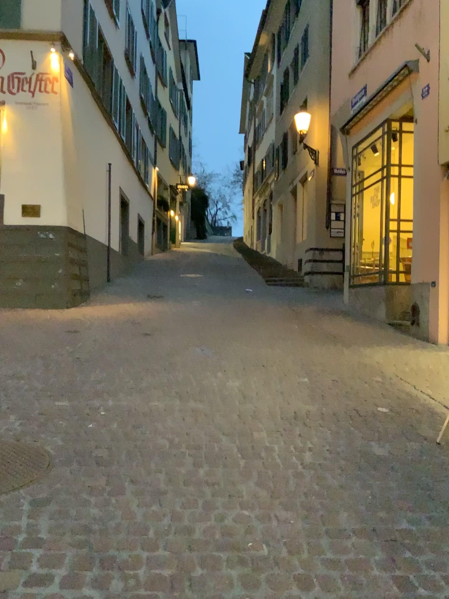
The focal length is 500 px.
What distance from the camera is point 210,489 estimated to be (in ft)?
8.22

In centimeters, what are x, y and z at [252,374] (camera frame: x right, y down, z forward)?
(28, 78, 473)

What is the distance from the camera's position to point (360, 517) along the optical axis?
234 cm

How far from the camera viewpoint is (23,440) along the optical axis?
296cm

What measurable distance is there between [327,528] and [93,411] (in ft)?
6.23

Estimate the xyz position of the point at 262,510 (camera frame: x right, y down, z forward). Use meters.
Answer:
(0.18, 1.03, 2.35)

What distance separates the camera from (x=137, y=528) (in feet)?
6.97

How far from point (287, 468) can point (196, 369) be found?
2.15m

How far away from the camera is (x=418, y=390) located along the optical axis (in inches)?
171

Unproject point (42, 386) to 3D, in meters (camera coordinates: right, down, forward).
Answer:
(-1.47, 0.76, 4.03)

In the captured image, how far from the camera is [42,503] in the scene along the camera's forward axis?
2.29m

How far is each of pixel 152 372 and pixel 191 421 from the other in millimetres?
1314

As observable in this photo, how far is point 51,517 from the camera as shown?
7.18ft

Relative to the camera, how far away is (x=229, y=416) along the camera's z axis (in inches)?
140

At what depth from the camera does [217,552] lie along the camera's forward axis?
6.56 feet

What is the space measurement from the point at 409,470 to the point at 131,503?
1.59 m

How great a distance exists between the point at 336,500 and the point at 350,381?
2196 millimetres
